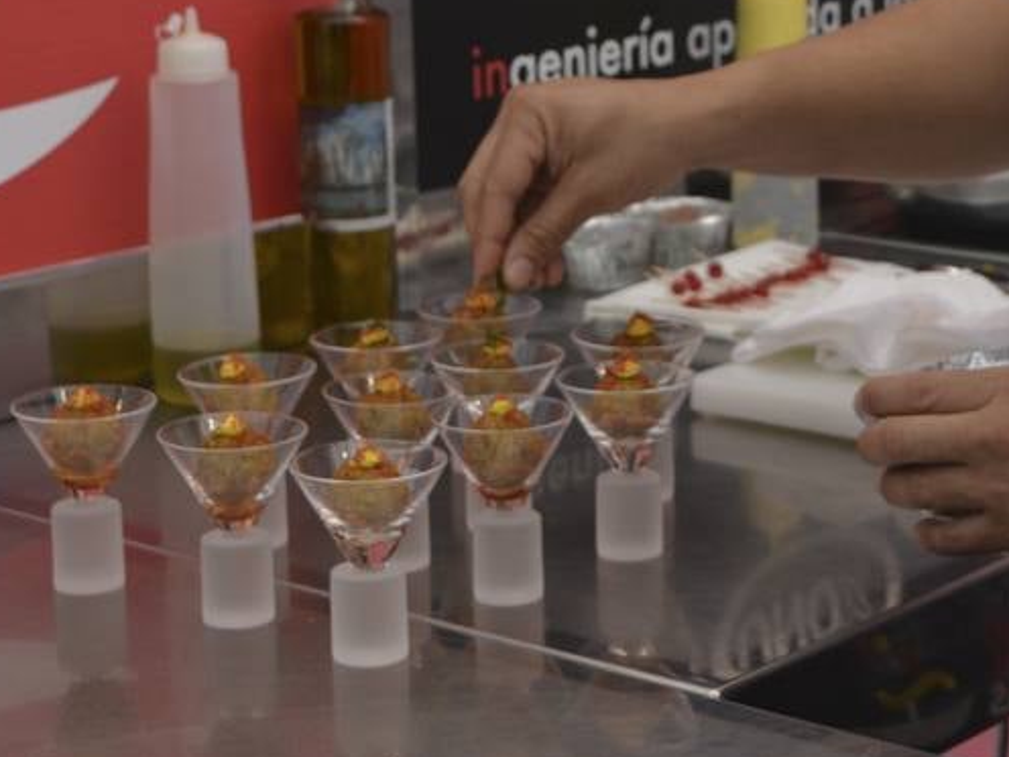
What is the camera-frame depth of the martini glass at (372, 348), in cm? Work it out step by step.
Edges: (314, 355), (438, 337)
Actual span across the line of sight ≈ 8.4 cm
Apparent span = sqrt((438 - 314)^2 + (355 - 337)^2) = 125 px
Focal length ≈ 2640 px
Depth = focal length * actual span / apparent span = 2640 * 8.4 / 125 = 177.4 cm
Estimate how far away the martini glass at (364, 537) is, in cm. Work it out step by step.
Edges: (369, 441), (360, 669)
Actual span across the line of sight ≈ 12.9 cm
Apparent span = sqrt((369 - 360)^2 + (669 - 441)^2) = 228 px
Depth = focal length * actual span / apparent span = 2640 * 12.9 / 228 = 149.4 cm
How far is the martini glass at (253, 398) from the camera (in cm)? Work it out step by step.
Edges: (180, 367), (285, 547)
Actual span across the line of sight ≈ 13.4 cm
Apparent span = sqrt((285 - 180)^2 + (547 - 367)^2) = 208 px
Depth = focal length * actual span / apparent span = 2640 * 13.4 / 208 = 170.1 cm
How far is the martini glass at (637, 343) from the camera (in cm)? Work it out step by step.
Edges: (570, 337), (704, 340)
Actual span across the line of sight ≈ 8.9 cm
Apparent span = sqrt((704 - 570)^2 + (340 - 337)^2) = 134 px
Depth = focal length * actual span / apparent span = 2640 * 8.9 / 134 = 175.3 cm
